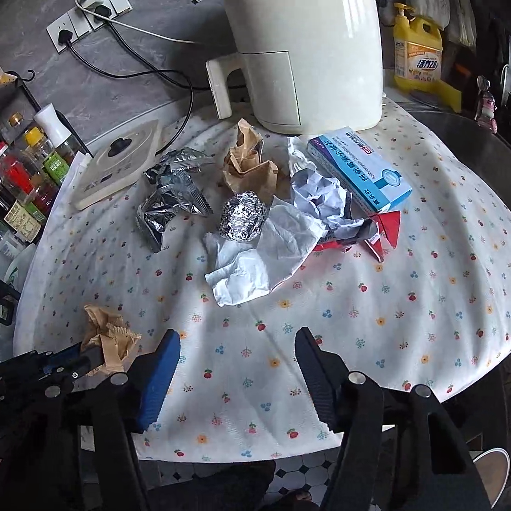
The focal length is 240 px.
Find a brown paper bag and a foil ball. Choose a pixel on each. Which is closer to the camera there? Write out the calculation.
Brown paper bag: pixel (248, 161), depth ≈ 23.2 cm
Foil ball: pixel (242, 216), depth ≈ 19.8 cm
Comparison: 19.8 < 23.2
Closer to the camera: foil ball
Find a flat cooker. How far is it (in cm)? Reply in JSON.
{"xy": [118, 165], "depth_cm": 35.5}
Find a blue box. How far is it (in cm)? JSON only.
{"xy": [358, 169], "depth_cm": 20.2}
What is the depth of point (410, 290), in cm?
16.4
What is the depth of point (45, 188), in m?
0.35
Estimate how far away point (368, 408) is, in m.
0.06
